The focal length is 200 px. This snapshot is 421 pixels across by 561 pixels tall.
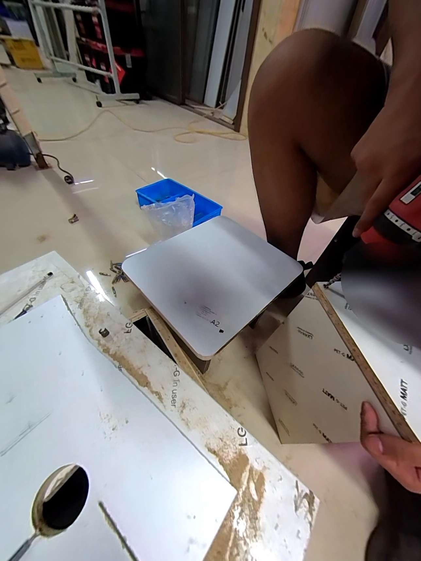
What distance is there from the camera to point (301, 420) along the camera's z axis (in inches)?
14.30

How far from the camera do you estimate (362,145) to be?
25.1cm

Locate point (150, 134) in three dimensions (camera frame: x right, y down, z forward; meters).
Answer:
(-0.446, -1.086, 1.486)

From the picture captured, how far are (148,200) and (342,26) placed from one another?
83.63 inches

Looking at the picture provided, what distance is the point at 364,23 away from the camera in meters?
1.515

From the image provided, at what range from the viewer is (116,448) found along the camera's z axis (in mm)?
231

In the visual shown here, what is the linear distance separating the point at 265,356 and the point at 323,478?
0.247 m

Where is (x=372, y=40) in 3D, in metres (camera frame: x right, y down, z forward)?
(1.322, -1.961, 1.627)

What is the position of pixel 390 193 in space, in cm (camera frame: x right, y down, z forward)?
(20.3, -9.8, 22.5)

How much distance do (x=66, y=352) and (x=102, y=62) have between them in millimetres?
2553

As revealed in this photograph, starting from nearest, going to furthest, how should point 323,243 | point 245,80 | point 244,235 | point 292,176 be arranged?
point 292,176 → point 244,235 → point 323,243 → point 245,80

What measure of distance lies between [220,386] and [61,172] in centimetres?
121.1

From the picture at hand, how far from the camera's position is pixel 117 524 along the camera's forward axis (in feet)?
0.644

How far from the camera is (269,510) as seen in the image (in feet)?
0.740

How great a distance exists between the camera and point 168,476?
0.222 meters

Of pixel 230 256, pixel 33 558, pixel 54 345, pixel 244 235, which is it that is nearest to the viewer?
pixel 33 558

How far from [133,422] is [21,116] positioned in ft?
4.479

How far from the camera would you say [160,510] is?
205 millimetres

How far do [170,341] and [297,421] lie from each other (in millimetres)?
283

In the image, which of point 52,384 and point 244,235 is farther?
point 244,235

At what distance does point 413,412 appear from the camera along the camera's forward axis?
207 millimetres

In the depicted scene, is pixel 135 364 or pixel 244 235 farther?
pixel 244 235

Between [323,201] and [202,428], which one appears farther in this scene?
[323,201]
